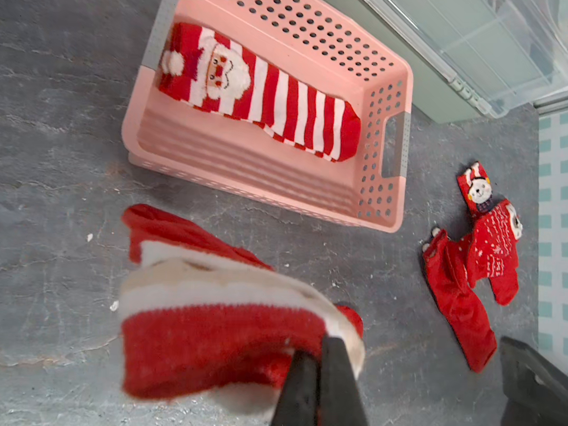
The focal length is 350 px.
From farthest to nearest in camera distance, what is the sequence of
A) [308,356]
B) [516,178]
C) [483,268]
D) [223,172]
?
[516,178] → [483,268] → [223,172] → [308,356]

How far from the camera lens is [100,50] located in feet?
1.085

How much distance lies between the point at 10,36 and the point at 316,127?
0.298 m

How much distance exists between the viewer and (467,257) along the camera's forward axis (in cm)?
53.5

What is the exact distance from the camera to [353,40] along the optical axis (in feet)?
1.309

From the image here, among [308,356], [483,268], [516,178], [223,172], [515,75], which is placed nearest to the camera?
[308,356]

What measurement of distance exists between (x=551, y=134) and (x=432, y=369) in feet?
2.170

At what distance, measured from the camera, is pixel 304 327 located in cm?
10.0

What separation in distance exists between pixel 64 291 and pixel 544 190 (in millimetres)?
934

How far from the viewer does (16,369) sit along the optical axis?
29.9 centimetres

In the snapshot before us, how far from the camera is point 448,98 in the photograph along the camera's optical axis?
48.7cm

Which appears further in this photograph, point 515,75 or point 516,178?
point 516,178

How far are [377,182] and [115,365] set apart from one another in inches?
12.50

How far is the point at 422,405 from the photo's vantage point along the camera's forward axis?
1.687 ft

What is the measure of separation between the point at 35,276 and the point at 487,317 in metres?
0.625

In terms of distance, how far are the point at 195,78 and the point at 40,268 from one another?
201 mm

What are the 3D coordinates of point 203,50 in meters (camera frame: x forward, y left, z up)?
(0.357, 0.081, 0.158)

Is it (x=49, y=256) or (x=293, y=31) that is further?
(x=293, y=31)

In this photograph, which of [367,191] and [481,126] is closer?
[367,191]

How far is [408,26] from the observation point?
1.242 ft

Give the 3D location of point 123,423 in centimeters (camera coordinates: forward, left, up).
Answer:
(33.3, 13.1, -16.0)

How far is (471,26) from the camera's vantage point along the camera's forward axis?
14.38 inches

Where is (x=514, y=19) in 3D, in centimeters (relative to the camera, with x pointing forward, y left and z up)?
(34.3, -25.3, 19.8)
